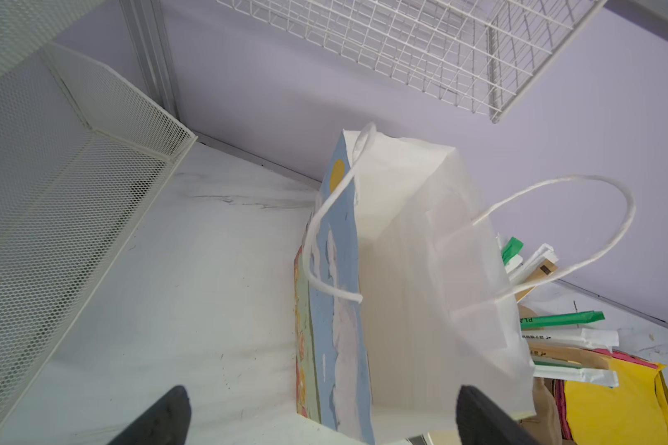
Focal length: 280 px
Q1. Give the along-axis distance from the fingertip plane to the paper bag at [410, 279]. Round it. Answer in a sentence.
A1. Measured along the approach axis, the fingertips are short of the paper bag at [410, 279] by 20 centimeters.

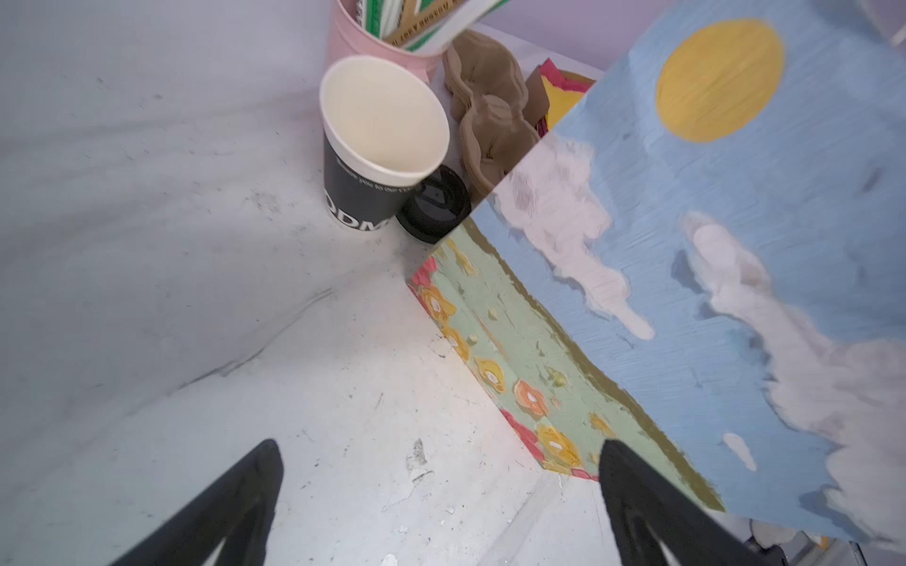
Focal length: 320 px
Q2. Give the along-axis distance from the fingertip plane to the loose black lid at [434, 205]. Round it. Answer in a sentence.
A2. Measured along the approach axis, the fingertips are short of the loose black lid at [434, 205] by 26 centimeters.

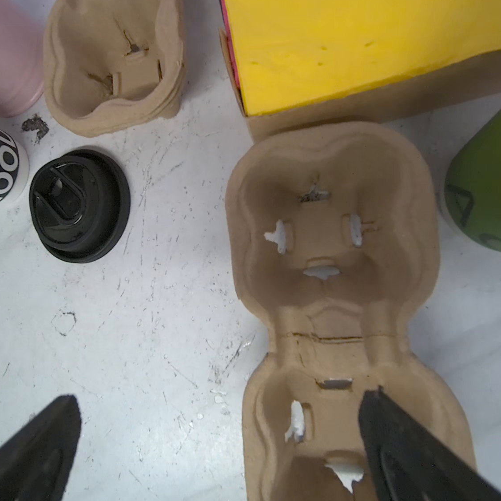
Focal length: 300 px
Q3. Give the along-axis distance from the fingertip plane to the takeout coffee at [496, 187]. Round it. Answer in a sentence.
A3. Measured along the approach axis, the fingertips are short of the takeout coffee at [496, 187] by 5 centimeters.

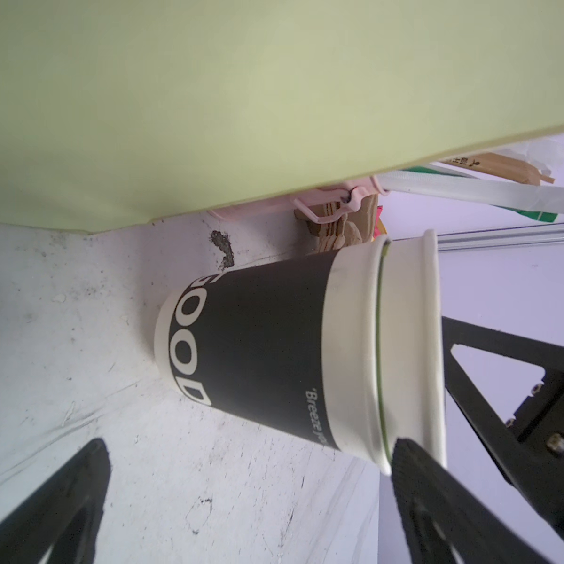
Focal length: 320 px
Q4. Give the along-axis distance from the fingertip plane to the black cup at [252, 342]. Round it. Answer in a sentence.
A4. Measured along the approach axis, the fingertips are short of the black cup at [252, 342] by 4 centimeters.

